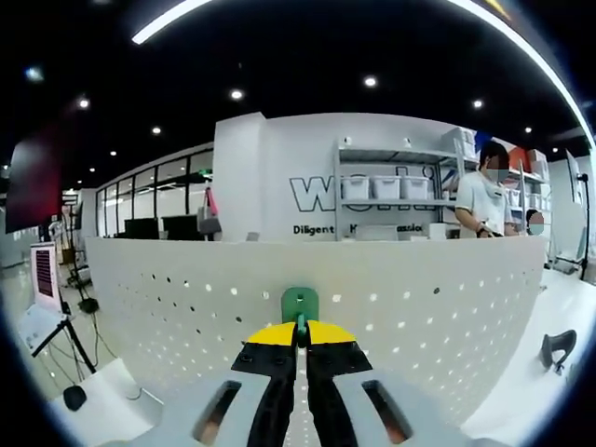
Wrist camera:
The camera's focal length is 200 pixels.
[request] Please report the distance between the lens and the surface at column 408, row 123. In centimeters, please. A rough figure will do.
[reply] Around 224 centimeters.
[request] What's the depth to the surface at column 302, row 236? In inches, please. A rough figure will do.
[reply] Around 102 inches.
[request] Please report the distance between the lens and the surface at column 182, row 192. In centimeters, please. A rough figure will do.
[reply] Around 335 centimeters.
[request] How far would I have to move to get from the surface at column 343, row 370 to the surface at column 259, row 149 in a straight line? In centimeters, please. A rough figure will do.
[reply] Around 264 centimeters.
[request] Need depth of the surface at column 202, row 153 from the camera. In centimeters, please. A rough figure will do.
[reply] Around 322 centimeters.
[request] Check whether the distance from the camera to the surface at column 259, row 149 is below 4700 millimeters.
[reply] Yep.
